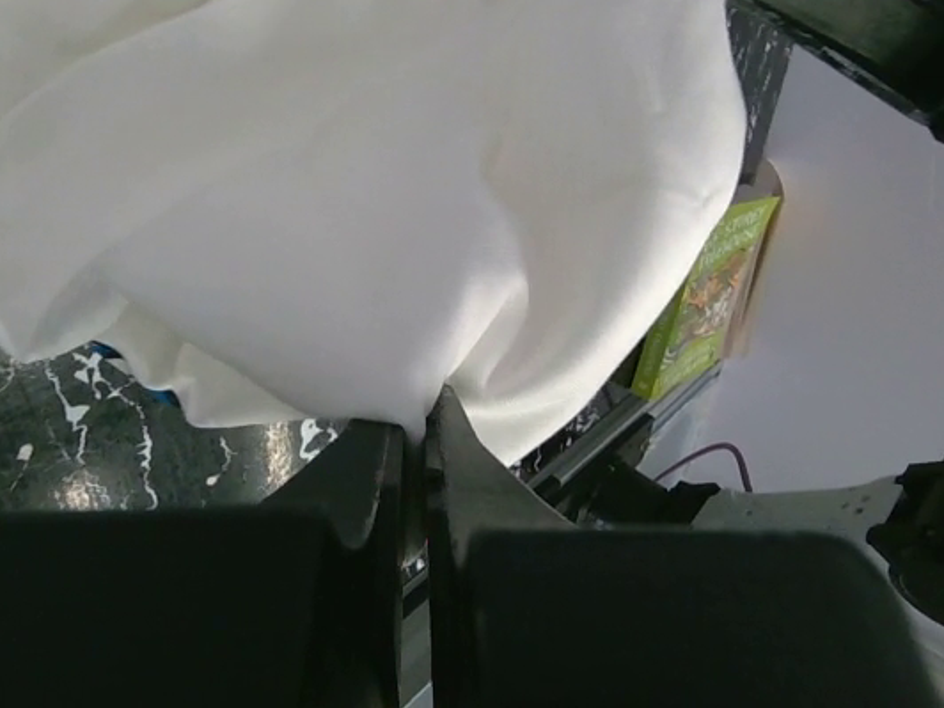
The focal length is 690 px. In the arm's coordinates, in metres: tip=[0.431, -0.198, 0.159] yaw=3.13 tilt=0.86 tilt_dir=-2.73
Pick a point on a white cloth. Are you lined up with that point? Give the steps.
White cloth: at (261, 128)
Where the gripper would land if lowered vertically: (119, 202)
Offset right in the picture ≈ 0.012 m
Offset up in the picture ≈ 0.039 m
Picture right, in the arm's axes = (cos(yaw), sin(yaw)) = (cos(3.13), sin(3.13)) = (-1.000, 0.012)
Picture up, in the arm's axes = (-sin(yaw), cos(yaw)) = (-0.012, -1.000)
Move = offset right * picture right + offset up * picture up = 0.012 * (-1.000, 0.012) + 0.039 * (-0.012, -1.000) = (-0.012, -0.039) m
Goal = tip + move = (0.431, -0.198) + (-0.012, -0.039) = (0.419, -0.237) m
Distance to move = sqrt((-0.012)^2 + (-0.039)^2) = 0.041 m
Lined up (within 0.02 m)? 0.041 >= 0.02, so no
